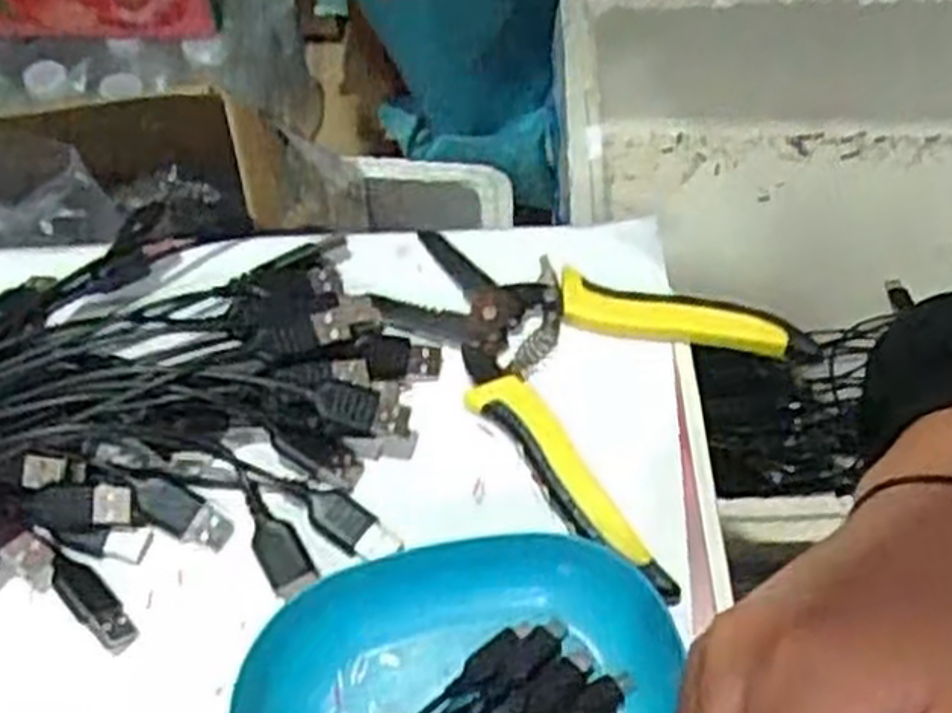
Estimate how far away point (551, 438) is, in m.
0.416
